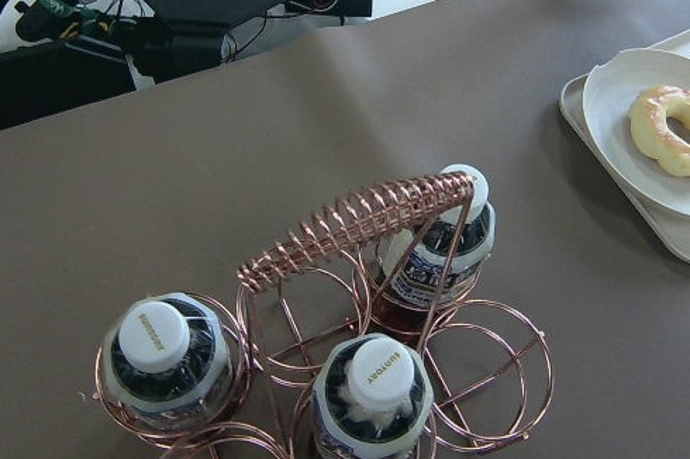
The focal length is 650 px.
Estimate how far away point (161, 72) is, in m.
0.69
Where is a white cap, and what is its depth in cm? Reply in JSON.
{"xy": [155, 337], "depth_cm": 31.4}
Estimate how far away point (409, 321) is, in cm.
47.0
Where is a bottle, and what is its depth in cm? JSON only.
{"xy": [371, 400], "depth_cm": 30.3}
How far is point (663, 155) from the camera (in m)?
0.61
